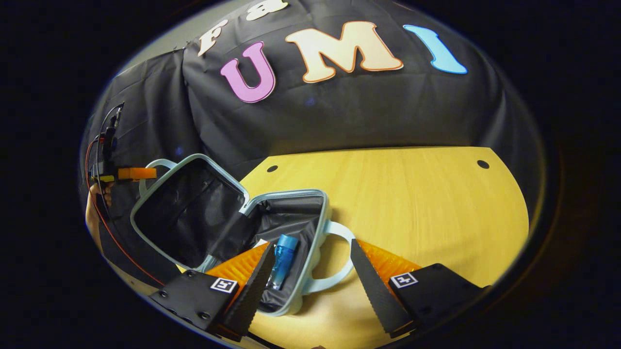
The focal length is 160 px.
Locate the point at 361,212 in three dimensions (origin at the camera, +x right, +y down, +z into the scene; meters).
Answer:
(0.127, 0.095, 0.364)

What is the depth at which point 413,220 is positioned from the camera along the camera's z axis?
29.1 cm

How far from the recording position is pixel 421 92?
1.217 feet

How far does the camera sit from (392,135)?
53.6cm

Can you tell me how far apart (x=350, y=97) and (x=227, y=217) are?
1.964 ft

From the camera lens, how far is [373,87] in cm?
43.2

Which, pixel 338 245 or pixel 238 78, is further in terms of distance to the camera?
pixel 238 78

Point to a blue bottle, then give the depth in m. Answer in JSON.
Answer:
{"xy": [281, 257], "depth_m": 0.287}

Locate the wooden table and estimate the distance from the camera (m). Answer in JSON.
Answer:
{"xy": [417, 203], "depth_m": 0.325}

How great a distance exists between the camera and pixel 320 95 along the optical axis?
20.01 inches

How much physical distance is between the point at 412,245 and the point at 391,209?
0.12m

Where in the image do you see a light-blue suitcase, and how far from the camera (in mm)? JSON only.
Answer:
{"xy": [310, 220], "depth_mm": 363}

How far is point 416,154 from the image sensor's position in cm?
49.1

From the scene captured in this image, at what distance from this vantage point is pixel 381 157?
54.0 cm

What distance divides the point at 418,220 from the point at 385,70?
0.54 meters

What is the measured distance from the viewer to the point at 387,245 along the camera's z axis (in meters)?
0.27

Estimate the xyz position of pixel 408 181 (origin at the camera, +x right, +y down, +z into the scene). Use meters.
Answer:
(0.292, 0.010, 0.399)

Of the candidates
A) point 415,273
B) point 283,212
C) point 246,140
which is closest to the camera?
point 415,273

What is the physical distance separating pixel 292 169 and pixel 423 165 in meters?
0.51

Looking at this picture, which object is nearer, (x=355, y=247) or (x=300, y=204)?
(x=355, y=247)

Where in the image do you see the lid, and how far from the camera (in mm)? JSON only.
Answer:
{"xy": [184, 213], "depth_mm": 276}
